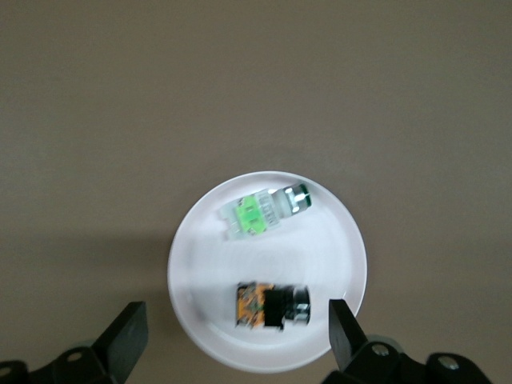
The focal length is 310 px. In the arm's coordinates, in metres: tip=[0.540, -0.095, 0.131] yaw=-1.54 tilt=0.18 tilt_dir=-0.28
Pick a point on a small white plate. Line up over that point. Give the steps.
Small white plate: at (315, 250)
Spot straight below the gripper: (237, 262)
Error right in the picture ≈ 0.077 m
Error up in the picture ≈ 0.011 m
Picture right, in the arm's axes = (cos(yaw), sin(yaw)) = (cos(-1.54), sin(-1.54)) = (0.031, -1.000)
Picture up, in the arm's axes = (-sin(yaw), cos(yaw)) = (1.000, 0.031)
Move = error right * picture right + error up * picture up = 0.077 * (0.031, -1.000) + 0.011 * (1.000, 0.031) = (0.013, -0.077) m
Target = tip + move = (0.540, -0.095) + (0.013, -0.077) = (0.553, -0.172) m
Distance to move = sqrt(0.013^2 + (-0.077)^2) = 0.078 m
Lined up to begin with (within 0.02 m)? 0.078 >= 0.02, so no
